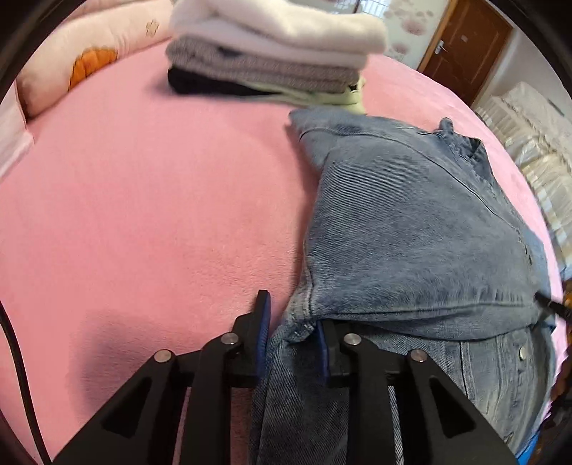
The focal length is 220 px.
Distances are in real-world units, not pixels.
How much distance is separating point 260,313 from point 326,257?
47 millimetres

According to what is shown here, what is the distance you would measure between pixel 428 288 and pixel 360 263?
4.5 cm

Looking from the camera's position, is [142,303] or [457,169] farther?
[457,169]

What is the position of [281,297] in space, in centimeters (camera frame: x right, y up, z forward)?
(-0.2, -2.9, 11.4)

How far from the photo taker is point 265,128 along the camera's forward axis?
7.35 inches

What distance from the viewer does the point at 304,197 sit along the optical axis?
150 mm

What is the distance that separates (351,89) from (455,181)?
0.17m

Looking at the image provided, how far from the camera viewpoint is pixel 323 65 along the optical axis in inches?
7.67

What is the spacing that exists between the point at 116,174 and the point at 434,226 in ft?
0.81

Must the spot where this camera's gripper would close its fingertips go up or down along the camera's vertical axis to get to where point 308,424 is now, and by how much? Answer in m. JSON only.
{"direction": "down", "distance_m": 0.053}

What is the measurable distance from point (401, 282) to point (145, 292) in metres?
0.14

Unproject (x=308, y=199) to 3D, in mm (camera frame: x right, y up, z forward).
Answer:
(16, 30, 150)

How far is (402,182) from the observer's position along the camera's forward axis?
5.69 inches

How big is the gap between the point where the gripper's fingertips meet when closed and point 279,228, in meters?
0.04

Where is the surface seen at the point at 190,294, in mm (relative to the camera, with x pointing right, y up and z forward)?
(-49, -27, 103)

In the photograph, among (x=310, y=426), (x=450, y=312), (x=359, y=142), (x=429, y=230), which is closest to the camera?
(x=310, y=426)

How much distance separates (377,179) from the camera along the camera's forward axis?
0.463 feet

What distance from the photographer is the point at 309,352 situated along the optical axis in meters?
0.10

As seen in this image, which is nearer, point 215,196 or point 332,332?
point 332,332

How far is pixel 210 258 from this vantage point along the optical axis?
0.12m

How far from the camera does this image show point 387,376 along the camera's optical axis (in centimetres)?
6.1

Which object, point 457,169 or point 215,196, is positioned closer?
point 215,196

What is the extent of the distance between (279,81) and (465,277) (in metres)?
0.28

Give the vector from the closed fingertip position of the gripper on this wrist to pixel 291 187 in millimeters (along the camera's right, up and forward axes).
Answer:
(4, 74, 22)

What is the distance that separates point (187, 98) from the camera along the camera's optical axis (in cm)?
19.8

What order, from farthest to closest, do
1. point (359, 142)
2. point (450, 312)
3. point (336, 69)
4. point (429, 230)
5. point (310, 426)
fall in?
point (336, 69) > point (359, 142) > point (429, 230) > point (450, 312) > point (310, 426)

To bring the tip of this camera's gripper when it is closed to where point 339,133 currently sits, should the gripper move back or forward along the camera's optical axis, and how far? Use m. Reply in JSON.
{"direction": "forward", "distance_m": 0.039}
